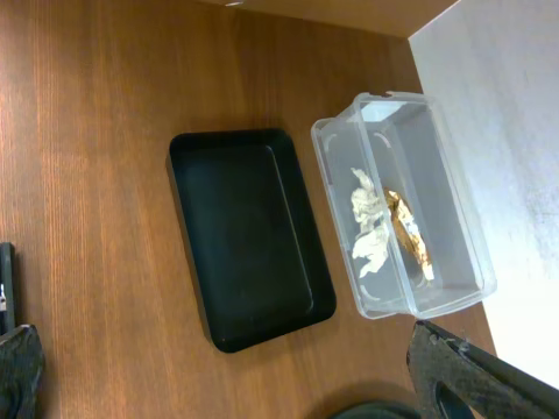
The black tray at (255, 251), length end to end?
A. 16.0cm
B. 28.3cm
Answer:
B
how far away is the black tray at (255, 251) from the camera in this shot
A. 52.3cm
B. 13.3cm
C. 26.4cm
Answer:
A
